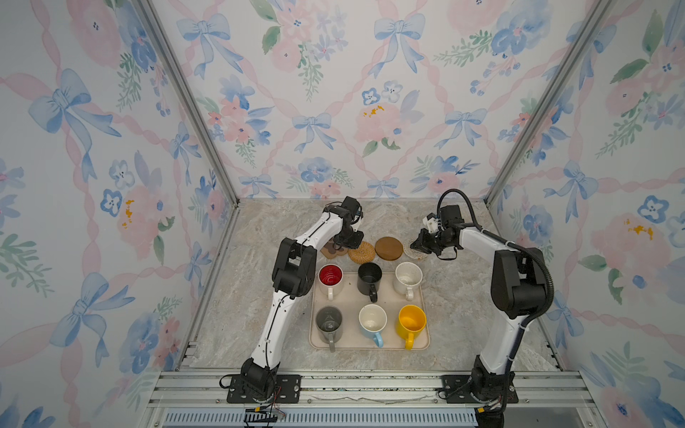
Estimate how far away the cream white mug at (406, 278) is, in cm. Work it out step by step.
Physical size ≈ 11.6 cm
Edges: (398, 292), (415, 263)
Size in pixels = √((415 − 398)² + (292 − 263)²) = 34 px
Focal length ≈ 270 px
Distance from the camera = focal length × physical size ÷ size in pixels = 270 × 11.6 ÷ 34 = 92.1 cm
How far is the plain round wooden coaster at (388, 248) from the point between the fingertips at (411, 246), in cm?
9.9
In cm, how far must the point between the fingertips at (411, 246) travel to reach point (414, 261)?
6.8
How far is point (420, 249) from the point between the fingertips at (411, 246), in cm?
8.0
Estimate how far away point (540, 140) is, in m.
0.949
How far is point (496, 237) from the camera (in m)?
0.630
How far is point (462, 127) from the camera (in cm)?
99.1
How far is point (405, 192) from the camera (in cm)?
124.8
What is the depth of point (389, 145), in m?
1.055
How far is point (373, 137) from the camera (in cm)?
102.6
